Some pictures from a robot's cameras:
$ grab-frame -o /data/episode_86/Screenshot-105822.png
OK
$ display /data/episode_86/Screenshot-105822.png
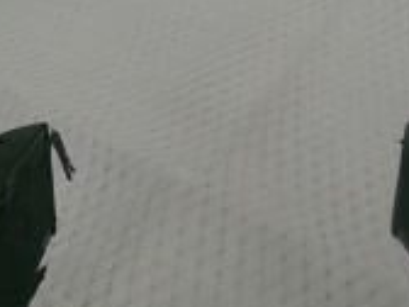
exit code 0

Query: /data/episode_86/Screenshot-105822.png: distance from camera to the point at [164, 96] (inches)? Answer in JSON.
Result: {"result_in": 9.0}
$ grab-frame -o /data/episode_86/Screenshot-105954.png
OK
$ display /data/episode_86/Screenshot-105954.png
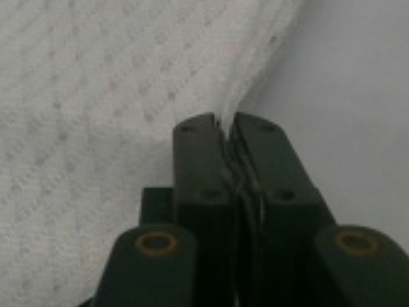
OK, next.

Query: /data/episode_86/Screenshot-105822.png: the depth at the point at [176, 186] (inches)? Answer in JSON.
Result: {"result_in": 7.9}
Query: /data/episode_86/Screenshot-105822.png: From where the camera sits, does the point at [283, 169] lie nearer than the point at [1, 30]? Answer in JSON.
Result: {"result": true}
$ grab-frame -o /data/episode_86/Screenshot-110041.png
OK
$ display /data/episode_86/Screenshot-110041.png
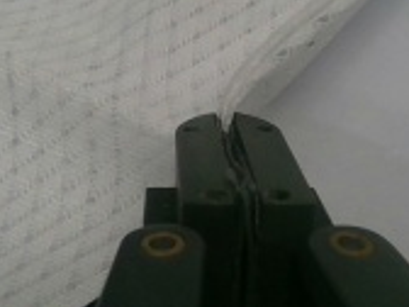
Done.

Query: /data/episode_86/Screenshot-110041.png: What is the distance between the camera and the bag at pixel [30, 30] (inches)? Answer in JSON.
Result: {"result_in": 5.5}
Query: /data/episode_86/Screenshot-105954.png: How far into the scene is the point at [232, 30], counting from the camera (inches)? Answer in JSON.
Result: {"result_in": 4.7}
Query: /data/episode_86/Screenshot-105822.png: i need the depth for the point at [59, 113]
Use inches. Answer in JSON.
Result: {"result_in": 8.7}
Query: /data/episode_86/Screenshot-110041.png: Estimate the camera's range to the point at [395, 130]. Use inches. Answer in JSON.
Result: {"result_in": 5.2}
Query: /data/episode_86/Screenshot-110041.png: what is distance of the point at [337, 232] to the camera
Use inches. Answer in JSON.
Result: {"result_in": 2.9}
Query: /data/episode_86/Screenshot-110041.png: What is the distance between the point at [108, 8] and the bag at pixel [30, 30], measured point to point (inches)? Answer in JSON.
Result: {"result_in": 0.9}
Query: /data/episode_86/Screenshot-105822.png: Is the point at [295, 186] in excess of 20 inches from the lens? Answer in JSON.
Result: {"result": false}
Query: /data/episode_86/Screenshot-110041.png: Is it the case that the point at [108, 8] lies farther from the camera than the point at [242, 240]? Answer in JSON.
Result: {"result": true}
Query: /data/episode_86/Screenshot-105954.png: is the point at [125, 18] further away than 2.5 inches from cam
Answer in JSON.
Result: {"result": true}
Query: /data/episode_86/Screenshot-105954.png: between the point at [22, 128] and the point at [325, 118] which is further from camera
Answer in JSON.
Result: {"result": "point at [325, 118]"}
